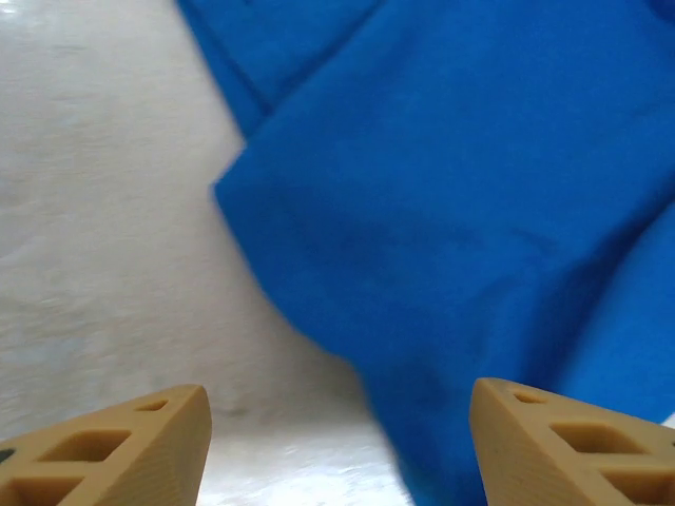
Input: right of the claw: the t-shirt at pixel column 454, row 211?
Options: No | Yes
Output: Yes
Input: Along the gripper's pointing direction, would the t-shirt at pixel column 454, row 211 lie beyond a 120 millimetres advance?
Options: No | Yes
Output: No
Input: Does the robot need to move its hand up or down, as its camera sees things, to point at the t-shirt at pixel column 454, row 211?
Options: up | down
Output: up
